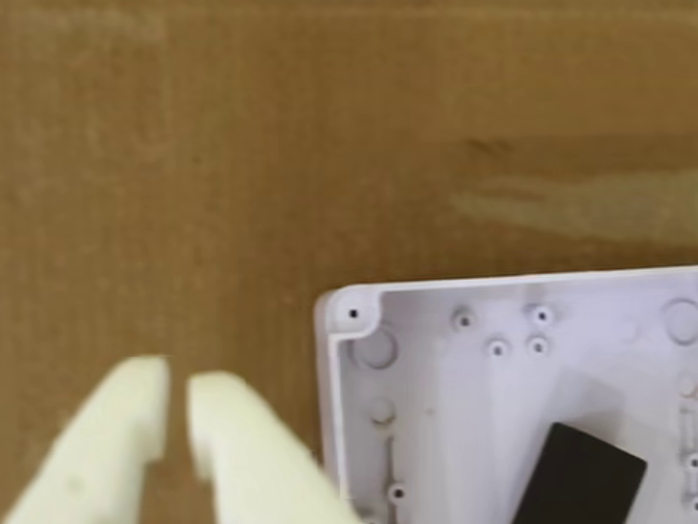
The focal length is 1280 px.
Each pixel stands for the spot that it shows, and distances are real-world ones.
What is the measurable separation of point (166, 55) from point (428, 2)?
0.071 meters

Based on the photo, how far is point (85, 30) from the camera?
1.043 feet

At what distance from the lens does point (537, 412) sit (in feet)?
1.071

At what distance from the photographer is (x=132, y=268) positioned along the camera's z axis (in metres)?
0.318

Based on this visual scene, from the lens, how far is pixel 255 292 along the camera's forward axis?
1.055 feet

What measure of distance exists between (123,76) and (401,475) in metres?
0.123

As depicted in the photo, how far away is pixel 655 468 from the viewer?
1.108 feet

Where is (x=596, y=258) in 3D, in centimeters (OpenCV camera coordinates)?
(6.6, -0.1, 34.1)

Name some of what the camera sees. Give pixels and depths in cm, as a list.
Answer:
- black block (575,502): 31.6 cm

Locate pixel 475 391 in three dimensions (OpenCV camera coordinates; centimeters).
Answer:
(3.2, 3.3, 31.9)

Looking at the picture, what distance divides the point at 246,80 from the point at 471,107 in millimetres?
60

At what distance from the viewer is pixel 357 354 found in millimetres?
315

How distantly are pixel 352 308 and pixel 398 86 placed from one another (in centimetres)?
8.0

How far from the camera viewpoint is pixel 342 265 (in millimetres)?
326

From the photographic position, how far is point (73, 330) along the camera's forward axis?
31.6 centimetres
